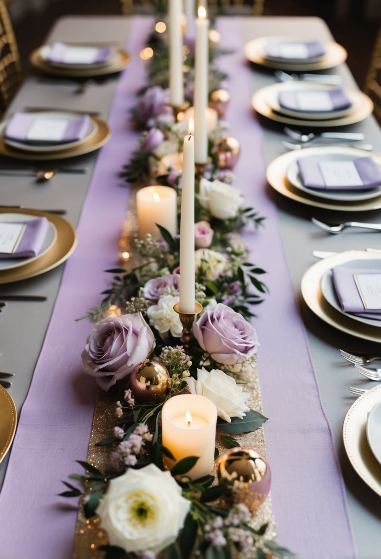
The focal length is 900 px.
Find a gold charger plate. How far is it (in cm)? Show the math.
Pixel: (338, 121)
Edge pixels: (251, 105), (370, 113)
Size in pixels = sqrt((370 - 251)**2 + (113 - 105)**2) = 119 px
True size ~ 29.0 cm
Depth = focal length * true size / size in pixels = 900 * 29.0 / 119 = 219.3 cm
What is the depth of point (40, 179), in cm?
192.5
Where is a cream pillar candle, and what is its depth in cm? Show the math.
Pixel: (188, 226)
Edge pixels: (186, 312), (191, 121)
Size in pixels = sqrt((191 - 186)**2 + (312 - 121)**2) = 191 px
True size ~ 27.7 cm
Depth = focal length * true size / size in pixels = 900 * 27.7 / 191 = 130.5 cm
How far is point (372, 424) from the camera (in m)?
1.34
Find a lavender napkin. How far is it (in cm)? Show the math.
Pixel: (46, 128)
Edge pixels: (5, 129), (88, 128)
Size in pixels = sqrt((88 - 5)**2 + (129 - 128)**2) = 83 px
True size ~ 18.7 cm
Depth = focal length * true size / size in pixels = 900 * 18.7 / 83 = 202.8 cm
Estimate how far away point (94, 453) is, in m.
1.32
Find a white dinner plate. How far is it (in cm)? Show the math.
Pixel: (309, 114)
Edge pixels: (267, 96), (358, 106)
Size in pixels = sqrt((358 - 267)**2 + (106 - 96)**2) = 92 px
True size ~ 22.6 cm
Depth = focal length * true size / size in pixels = 900 * 22.6 / 92 = 221.1 cm
